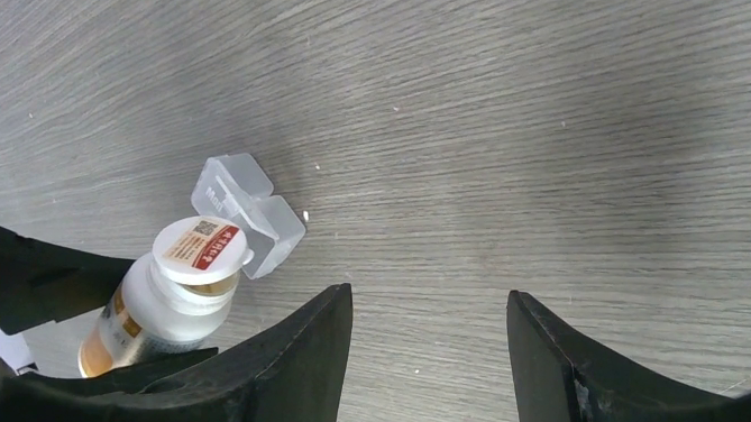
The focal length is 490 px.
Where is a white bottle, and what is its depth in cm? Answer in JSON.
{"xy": [168, 305], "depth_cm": 21.8}
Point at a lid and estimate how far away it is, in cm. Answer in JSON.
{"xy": [199, 249], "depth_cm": 21.4}
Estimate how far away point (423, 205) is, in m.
0.208
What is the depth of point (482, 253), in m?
0.200
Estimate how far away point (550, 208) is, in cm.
17.8
